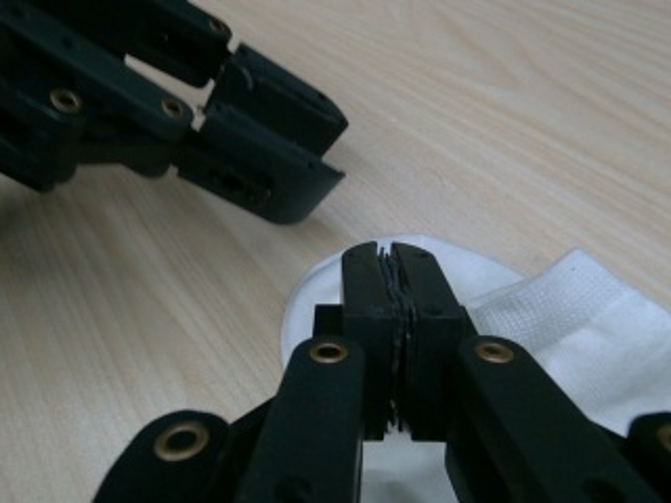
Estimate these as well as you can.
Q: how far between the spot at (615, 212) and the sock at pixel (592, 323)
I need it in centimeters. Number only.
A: 8.2
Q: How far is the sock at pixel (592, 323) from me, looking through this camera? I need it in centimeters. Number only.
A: 9.0
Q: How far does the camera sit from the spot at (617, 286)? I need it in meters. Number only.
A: 0.091
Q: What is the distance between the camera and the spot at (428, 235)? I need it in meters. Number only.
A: 0.155
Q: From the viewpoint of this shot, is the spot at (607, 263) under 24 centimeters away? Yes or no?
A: Yes
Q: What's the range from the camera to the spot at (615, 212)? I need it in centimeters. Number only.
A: 15.3
